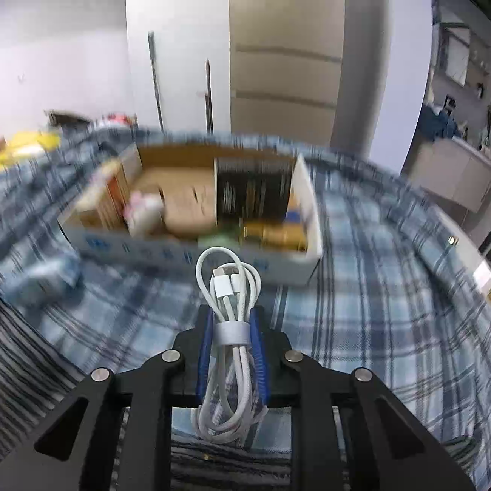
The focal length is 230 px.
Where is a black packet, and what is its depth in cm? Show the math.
Position in the image: (252, 188)
Opposite edges: (254, 158), (254, 220)
Size in pixels = 220 - 158 = 62 px
Physical size: about 5.3 cm
Distance from the camera = focal length * physical size / size in pixels = 230 * 5.3 / 62 = 19.7 cm
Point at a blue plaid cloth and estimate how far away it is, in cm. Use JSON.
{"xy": [393, 302], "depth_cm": 17.5}
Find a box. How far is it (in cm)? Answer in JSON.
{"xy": [110, 246], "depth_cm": 18.9}
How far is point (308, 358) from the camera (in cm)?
7.6
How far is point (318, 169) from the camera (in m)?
0.34
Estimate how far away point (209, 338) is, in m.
0.09
